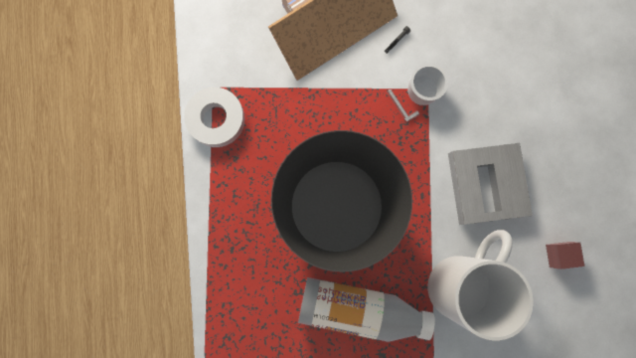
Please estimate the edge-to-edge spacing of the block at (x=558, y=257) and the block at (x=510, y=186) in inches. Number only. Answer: 1.6
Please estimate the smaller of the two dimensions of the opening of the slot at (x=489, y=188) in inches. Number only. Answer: 0.8
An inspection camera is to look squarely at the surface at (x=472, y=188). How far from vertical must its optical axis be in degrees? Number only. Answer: 0
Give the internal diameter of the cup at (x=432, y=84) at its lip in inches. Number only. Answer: 1.5
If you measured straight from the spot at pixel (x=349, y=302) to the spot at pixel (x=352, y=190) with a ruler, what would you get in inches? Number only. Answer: 5.4
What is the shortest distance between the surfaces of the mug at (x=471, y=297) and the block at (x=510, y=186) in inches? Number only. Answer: 0.8
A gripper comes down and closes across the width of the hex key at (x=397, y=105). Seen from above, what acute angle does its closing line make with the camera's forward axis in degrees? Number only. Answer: 58
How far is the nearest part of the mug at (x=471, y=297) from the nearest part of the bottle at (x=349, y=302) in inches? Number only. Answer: 0.3
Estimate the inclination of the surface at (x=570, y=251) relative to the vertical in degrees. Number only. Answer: 90
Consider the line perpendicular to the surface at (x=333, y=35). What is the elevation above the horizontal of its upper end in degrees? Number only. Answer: 47
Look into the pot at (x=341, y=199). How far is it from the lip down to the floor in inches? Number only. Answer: 4.2
